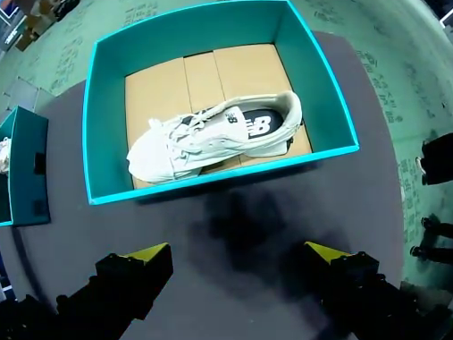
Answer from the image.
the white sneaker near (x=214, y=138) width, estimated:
75mm
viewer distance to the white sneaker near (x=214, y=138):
230mm
